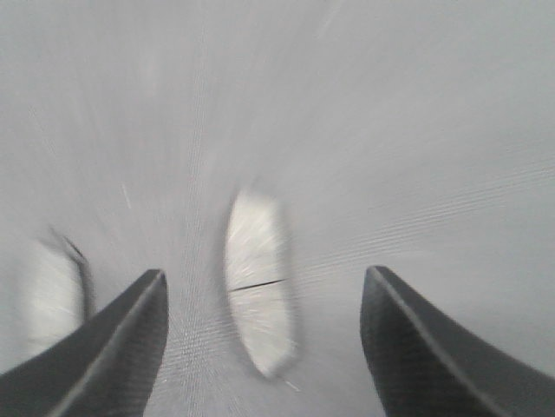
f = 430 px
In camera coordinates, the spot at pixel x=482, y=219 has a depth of 278 mm.
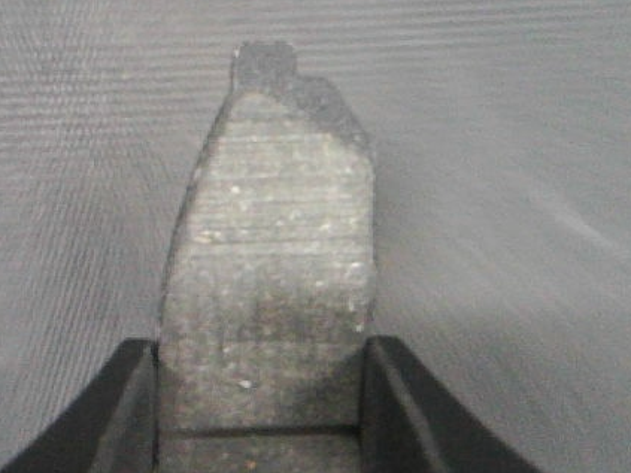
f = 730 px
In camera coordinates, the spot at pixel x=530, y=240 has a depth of 157 mm.
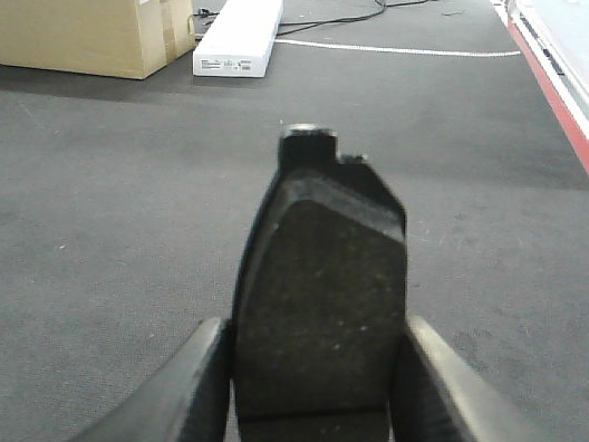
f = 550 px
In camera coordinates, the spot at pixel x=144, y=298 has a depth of 525 mm.
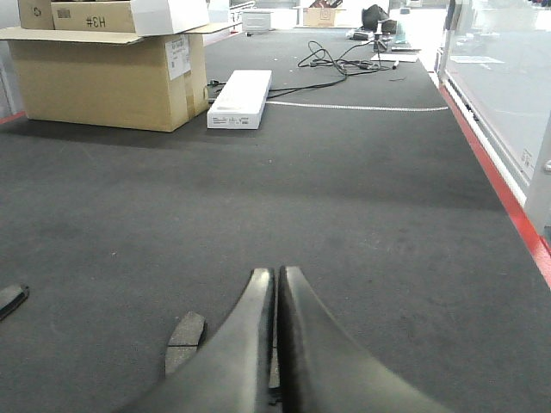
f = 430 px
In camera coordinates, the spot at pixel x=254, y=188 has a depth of 827 mm.
